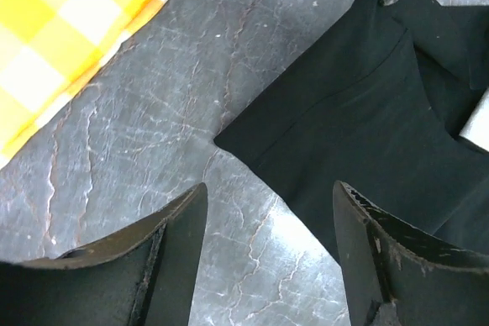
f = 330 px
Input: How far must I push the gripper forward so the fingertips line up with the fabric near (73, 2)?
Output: 95mm.
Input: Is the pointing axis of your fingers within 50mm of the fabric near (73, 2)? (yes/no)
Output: No.
